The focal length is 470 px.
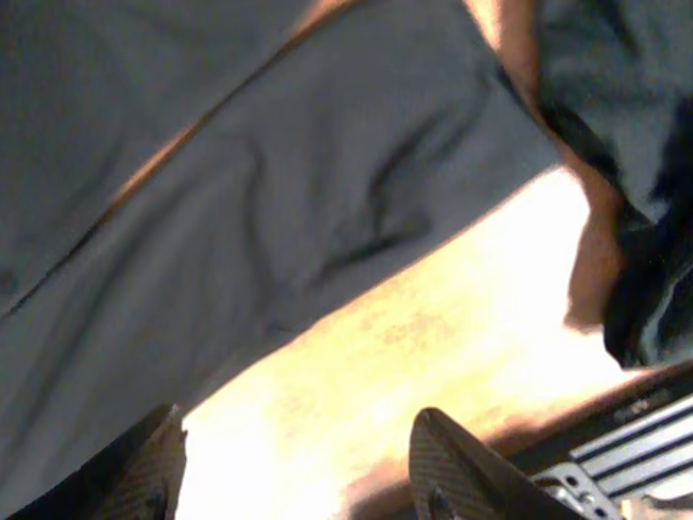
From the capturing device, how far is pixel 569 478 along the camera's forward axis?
31.5 centimetres

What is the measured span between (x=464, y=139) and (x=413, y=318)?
0.380 feet

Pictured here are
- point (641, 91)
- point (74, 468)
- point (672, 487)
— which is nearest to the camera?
point (641, 91)

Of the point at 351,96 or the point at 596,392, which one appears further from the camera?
the point at 596,392

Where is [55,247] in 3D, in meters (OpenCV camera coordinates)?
(-0.199, -0.008, 0.300)

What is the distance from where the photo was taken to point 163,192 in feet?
0.924

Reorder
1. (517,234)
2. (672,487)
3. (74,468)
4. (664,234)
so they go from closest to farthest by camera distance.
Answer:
(664,234), (517,234), (672,487), (74,468)

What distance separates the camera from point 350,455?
36.1 centimetres

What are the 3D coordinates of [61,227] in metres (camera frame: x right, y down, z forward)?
(-0.191, -0.022, 0.294)

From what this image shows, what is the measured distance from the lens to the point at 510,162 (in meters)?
0.263

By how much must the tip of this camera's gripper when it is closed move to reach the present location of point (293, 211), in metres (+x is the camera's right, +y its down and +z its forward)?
(-0.022, -0.064, 0.190)

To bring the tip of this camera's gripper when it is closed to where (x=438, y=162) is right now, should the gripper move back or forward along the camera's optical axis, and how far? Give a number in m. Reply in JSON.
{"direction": "forward", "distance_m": 0.172}

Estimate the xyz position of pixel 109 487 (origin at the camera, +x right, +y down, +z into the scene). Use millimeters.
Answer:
(-31, 30, 59)

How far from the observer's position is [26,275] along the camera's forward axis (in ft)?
1.020

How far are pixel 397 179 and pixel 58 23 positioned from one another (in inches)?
8.30

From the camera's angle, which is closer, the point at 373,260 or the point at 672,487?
the point at 373,260

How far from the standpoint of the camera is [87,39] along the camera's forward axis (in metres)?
0.247

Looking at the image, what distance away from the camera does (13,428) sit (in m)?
0.370

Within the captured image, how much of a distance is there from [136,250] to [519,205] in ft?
0.783

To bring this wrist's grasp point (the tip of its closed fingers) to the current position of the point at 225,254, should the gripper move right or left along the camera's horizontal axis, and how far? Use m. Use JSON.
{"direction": "left", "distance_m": 0.068}

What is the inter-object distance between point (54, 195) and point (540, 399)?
35.1 cm

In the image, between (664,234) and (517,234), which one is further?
(517,234)

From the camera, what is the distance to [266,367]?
13.04 inches

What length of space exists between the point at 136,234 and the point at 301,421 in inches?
7.10

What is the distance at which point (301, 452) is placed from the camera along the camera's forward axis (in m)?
0.363

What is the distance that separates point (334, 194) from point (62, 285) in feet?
0.669

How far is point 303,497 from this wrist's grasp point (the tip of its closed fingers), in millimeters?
331
